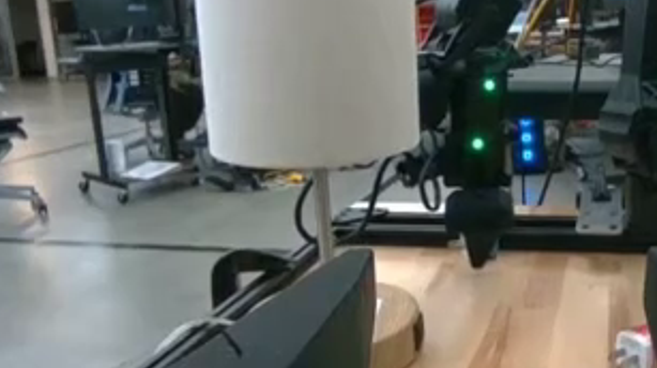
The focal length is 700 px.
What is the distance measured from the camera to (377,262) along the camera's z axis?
0.764 m

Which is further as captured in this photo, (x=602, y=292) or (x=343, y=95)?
(x=602, y=292)

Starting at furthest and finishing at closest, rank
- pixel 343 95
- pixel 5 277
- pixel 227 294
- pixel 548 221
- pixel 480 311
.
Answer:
1. pixel 5 277
2. pixel 548 221
3. pixel 227 294
4. pixel 480 311
5. pixel 343 95

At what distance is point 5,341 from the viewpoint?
268.2 centimetres

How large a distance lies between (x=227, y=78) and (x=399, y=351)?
233 millimetres

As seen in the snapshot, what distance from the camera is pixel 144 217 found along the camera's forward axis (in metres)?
3.992

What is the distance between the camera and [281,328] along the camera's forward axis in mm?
79

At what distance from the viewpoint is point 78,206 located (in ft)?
14.316

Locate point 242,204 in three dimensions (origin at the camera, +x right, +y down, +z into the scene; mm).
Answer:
(-463, 111, 4099)

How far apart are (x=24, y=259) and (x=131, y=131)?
4.260ft

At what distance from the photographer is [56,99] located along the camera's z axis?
5.832m

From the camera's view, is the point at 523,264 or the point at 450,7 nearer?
the point at 450,7

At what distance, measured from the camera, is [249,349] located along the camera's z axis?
0.074 m

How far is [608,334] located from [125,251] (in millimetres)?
3203

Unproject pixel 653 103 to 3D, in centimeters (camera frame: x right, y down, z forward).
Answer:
(33.4, -8.2, 66.6)

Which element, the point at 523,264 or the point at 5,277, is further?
the point at 5,277

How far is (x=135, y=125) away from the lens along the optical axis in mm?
4609

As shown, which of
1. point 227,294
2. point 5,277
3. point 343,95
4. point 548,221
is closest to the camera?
point 343,95

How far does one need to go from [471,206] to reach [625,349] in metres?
0.189

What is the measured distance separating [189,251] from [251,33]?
3.050 m

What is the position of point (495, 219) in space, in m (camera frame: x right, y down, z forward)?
(0.153, 0.032, 0.619)

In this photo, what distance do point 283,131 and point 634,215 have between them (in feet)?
1.411

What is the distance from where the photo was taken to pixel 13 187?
414.1cm
